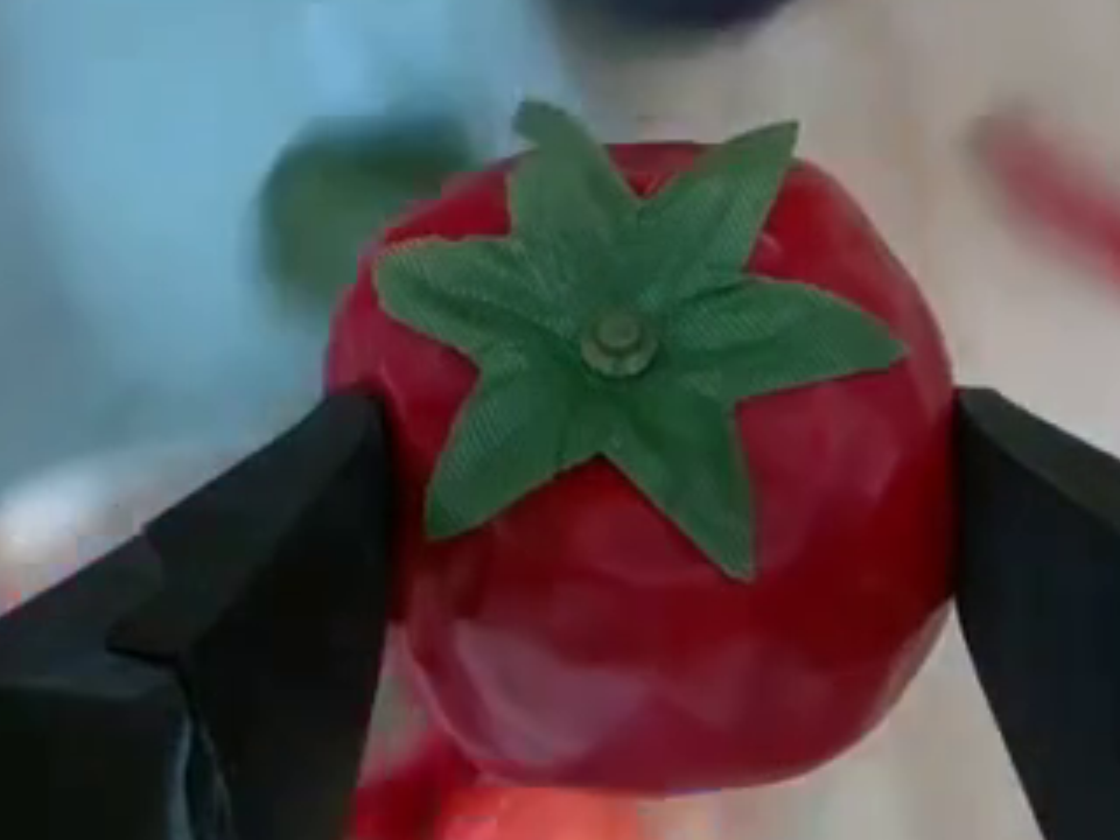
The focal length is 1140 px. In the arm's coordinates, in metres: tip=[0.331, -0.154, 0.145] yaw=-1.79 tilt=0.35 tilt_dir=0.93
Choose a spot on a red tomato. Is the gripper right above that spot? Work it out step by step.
Red tomato: pixel (638, 470)
Going straight down, the gripper lands at: (669, 451)
Error right in the picture ≈ 0.002 m
Error up in the picture ≈ 0.006 m
Picture right, in the arm's axes = (cos(yaw), sin(yaw)) = (cos(-1.79), sin(-1.79)) = (-0.217, -0.976)
Picture up, in the arm's axes = (-sin(yaw), cos(yaw)) = (0.976, -0.217)
Move = error right * picture right + error up * picture up = 0.002 * (-0.217, -0.976) + 0.006 * (0.976, -0.217) = (0.005, -0.003) m
Target = tip + move = (0.331, -0.154) + (0.005, -0.003) = (0.336, -0.157) m
Length of the move = sqrt(0.005^2 + (-0.003)^2) = 0.006 m
Lined up (within 0.02 m)? 0.006 < 0.02, so yes
